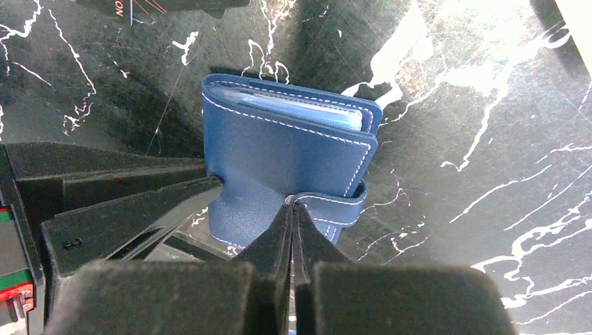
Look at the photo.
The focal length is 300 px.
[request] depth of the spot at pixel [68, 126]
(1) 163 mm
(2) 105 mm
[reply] (1)
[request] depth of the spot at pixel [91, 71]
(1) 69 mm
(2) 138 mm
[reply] (2)
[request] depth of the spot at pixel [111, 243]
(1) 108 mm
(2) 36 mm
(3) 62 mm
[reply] (1)
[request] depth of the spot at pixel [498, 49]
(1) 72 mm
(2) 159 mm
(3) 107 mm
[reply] (3)
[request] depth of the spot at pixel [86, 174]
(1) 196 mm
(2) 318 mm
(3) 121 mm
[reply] (3)
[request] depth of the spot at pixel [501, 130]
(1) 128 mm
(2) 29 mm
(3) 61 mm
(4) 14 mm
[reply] (1)
